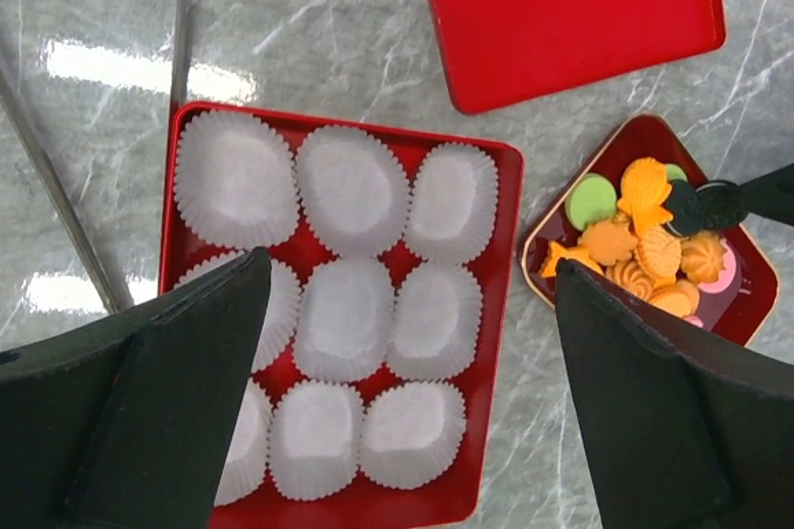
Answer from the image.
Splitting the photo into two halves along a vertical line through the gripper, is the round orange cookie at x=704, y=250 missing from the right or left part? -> left
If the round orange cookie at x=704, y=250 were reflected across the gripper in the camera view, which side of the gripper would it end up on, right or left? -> left
